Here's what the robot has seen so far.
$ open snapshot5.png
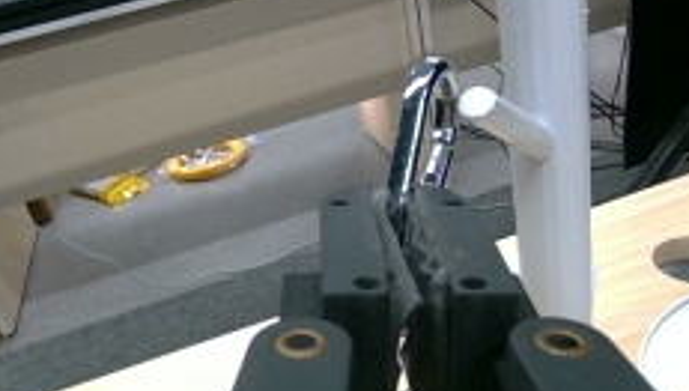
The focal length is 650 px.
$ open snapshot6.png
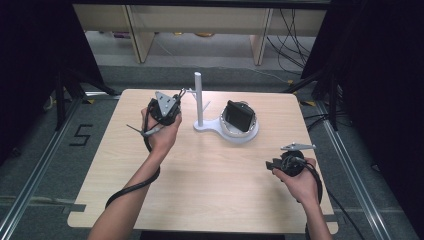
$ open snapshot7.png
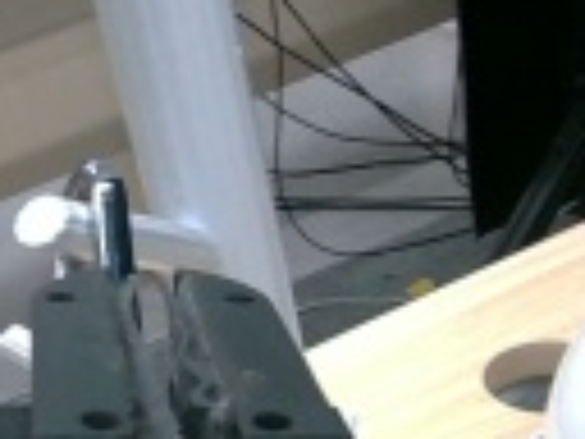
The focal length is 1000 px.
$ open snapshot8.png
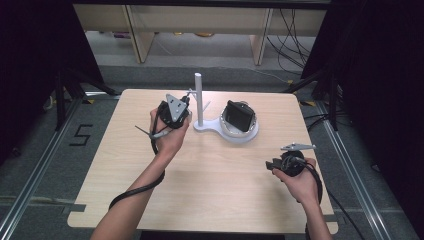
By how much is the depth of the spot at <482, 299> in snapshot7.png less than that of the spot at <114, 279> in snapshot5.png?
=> 1.11 metres
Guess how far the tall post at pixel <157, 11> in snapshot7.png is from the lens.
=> Roughly 0.15 metres
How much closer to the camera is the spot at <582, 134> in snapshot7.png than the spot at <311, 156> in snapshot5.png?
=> 0.56 metres
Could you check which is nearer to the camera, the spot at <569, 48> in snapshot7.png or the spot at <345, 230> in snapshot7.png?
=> The spot at <569, 48> in snapshot7.png
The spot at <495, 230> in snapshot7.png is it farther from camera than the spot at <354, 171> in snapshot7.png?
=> No
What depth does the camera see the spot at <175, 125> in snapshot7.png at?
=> Roughly 0.16 metres
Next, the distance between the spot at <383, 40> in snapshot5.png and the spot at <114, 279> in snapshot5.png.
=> Roughly 0.86 metres
